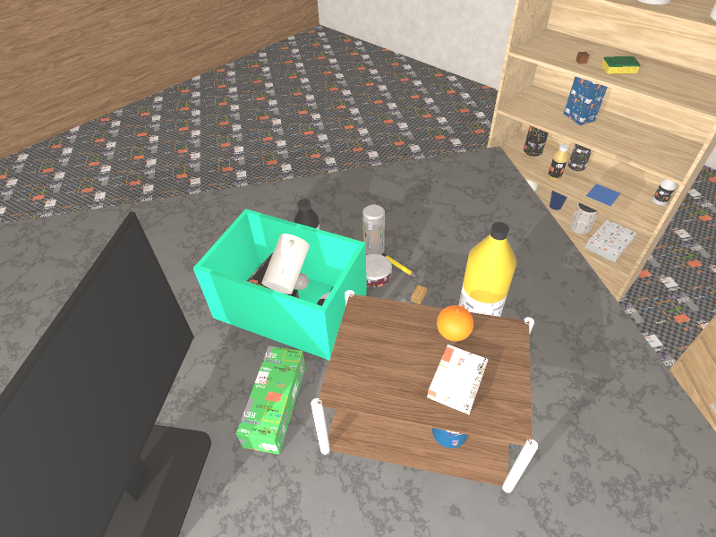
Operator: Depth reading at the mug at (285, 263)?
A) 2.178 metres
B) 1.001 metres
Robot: B
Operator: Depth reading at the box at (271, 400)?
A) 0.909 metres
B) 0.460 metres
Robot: A
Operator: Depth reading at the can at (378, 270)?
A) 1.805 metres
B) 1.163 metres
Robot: B
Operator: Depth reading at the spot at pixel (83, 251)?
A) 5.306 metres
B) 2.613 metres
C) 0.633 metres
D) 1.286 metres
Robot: D
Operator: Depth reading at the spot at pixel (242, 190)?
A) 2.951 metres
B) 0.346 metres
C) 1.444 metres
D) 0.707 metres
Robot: C
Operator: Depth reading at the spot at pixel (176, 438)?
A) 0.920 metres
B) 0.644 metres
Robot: A
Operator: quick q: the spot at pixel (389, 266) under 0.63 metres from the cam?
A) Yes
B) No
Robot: B
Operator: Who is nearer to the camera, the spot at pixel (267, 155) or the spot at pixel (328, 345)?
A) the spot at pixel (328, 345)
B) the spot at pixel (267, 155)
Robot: A
